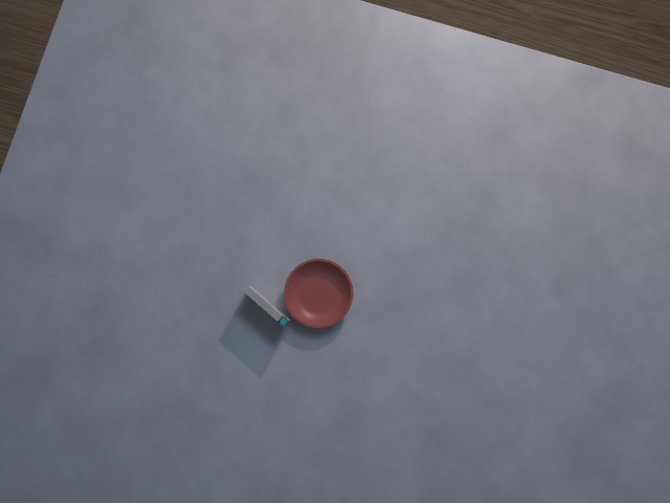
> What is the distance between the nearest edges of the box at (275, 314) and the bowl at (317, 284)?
approximately 6 mm
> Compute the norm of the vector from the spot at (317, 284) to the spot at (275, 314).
approximately 67 mm
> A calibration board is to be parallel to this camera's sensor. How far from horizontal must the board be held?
approximately 6 deg
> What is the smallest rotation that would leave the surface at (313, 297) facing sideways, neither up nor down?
approximately 90 deg
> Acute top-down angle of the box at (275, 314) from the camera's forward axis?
approximately 50 deg
